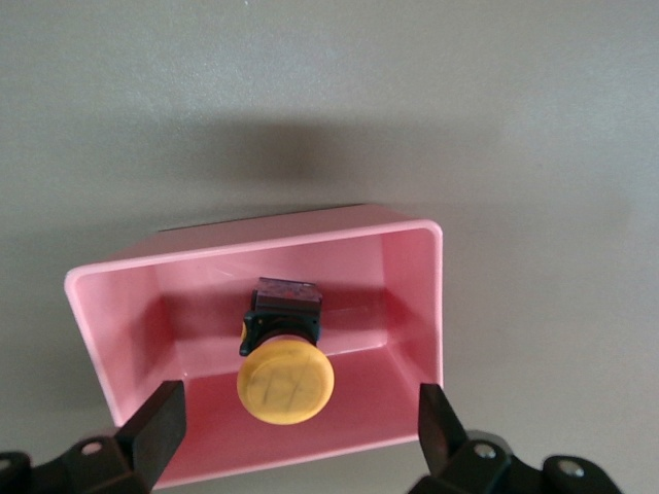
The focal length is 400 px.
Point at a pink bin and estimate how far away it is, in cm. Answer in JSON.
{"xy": [159, 309], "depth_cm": 21.5}
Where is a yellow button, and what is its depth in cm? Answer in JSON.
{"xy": [286, 375], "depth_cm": 15.6}
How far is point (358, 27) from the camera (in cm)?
19.7
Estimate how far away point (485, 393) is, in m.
0.280
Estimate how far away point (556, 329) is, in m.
0.272
